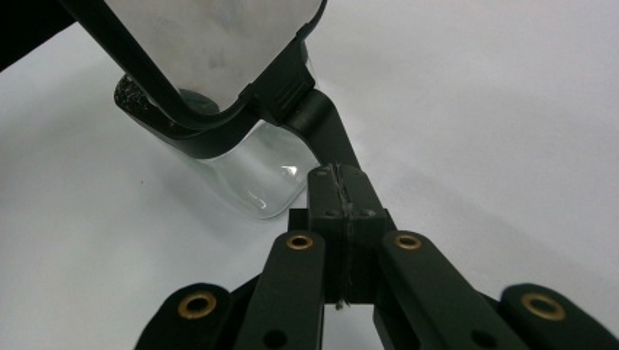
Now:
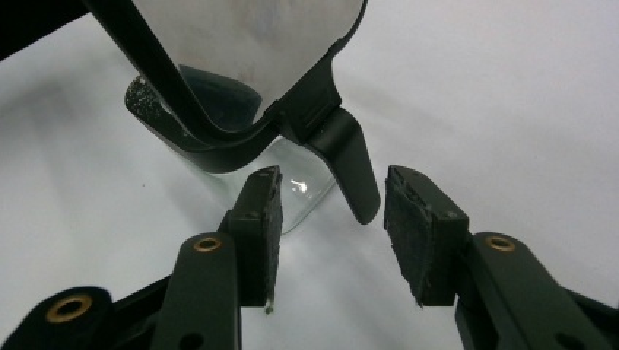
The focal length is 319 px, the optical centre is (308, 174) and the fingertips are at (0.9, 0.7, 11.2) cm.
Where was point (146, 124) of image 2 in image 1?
[136, 119]
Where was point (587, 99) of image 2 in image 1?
[560, 65]
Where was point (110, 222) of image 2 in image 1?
[114, 220]
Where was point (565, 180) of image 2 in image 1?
[540, 144]
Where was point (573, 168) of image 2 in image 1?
[547, 133]
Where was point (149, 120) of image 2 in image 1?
[138, 114]
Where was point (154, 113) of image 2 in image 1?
[141, 107]
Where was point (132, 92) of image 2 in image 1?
[120, 90]
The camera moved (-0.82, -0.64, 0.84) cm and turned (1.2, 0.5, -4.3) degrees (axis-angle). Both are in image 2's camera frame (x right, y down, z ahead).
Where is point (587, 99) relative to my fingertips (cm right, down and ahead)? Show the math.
In image 1: (560, 65)
Lens distortion: small
Without the rotation = (560, 65) rotated by (-1.2, -0.5, 4.3) degrees = (561, 92)
Disparity in x = 561 - 587 = -26 px
Pixels from centre = 561 - 308 = 253 px
Depth = (focal length × move right - pixels from centre × move ahead) / disparity = (319 × (-0.82) - 253 × 0.84) / (-26) = (-261.58 - 212.52) / (-26) = -474.1 / (-26) = 18.2 cm
Right of the camera ≈ 16.1 cm
Down from the camera ≈ -4.3 cm
Offset = (right, down, depth) - fingertips = (16.1, -4.3, 18.2) - (0.9, 0.7, 11.2) = (15.2, -5.0, 7.0) cm
Between the fingers? no
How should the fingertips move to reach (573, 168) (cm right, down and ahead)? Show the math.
In image 1: (547, 133)
Lens distortion: small
Without the rotation = (547, 133) rotated by (-1.2, -0.5, 4.3) degrees = (544, 158)
Disparity in x = 544 - 573 = -29 px
Pixels from centre = 544 - 308 = 236 px
Depth = (focal length × move right - pixels from centre × move ahead) / disparity = (319 × (-0.82) - 236 × 0.84) / (-29) = (-261.58 - 198.24) / (-29) = -459.82 / (-29) = 15.9 cm
Right of the camera = (x - centre x) × depth / focal length = (573 - 308) × 15.9 / 319 = 13.2 cm
Down from the camera = (y - centre y) × depth / focal length = (168 - 174) × 15.9 / 319 = -0.3 cm
Offset = (right, down, depth) - fingertips = (13.2, -0.3, 15.9) - (0.9, 0.7, 11.2) = (12.3, -1.0, 4.7) cm
Between the fingers? no
